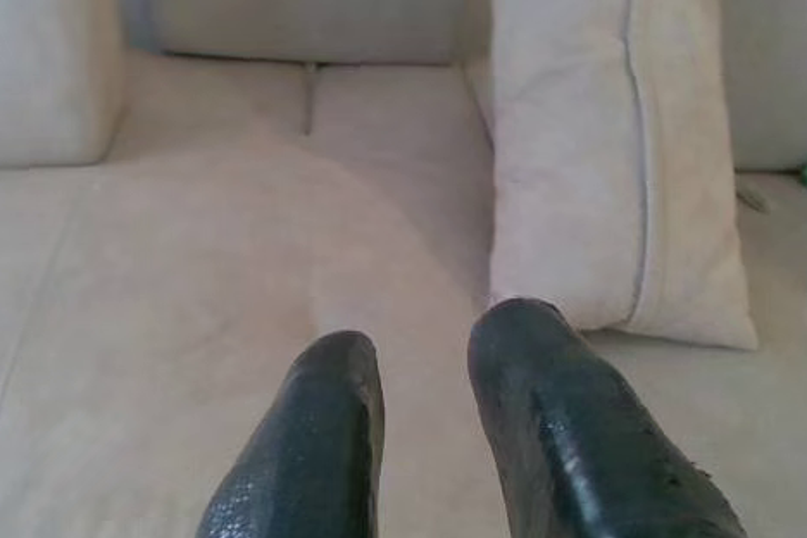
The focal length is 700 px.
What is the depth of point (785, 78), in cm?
94.9
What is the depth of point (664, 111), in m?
0.707
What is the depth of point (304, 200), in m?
0.864
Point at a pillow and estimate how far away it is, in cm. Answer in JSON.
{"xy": [614, 216], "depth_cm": 67.8}
